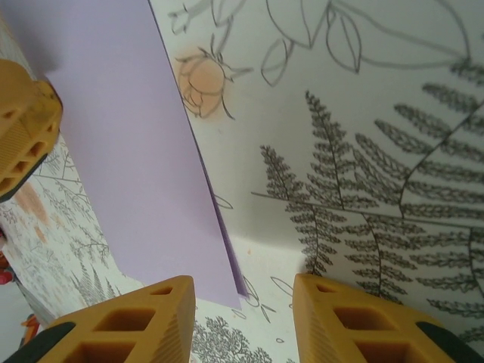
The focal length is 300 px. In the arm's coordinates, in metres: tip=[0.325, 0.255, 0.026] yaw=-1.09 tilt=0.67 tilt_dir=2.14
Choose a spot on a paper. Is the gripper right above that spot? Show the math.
Paper: at (126, 131)
Going straight down, the gripper lands at: (264, 268)
Offset right in the image ~ -0.065 m
Offset up in the image ~ 0.036 m
Image right, in the arm's axes = (cos(yaw), sin(yaw)) = (cos(-1.09), sin(-1.09)) = (0.462, -0.887)
Image up, in the arm's axes = (-sin(yaw), cos(yaw)) = (0.887, 0.462)
Move = offset right * image right + offset up * image up = -0.065 * (0.462, -0.887) + 0.036 * (0.887, 0.462) = (0.002, 0.074) m
New position = tip + move = (0.325, 0.255) + (0.002, 0.074) = (0.327, 0.329) m
Length of the move = sqrt(0.002**2 + 0.074**2) = 0.074 m
Lined up (within 0.02 m)? 0.074 >= 0.02, so no
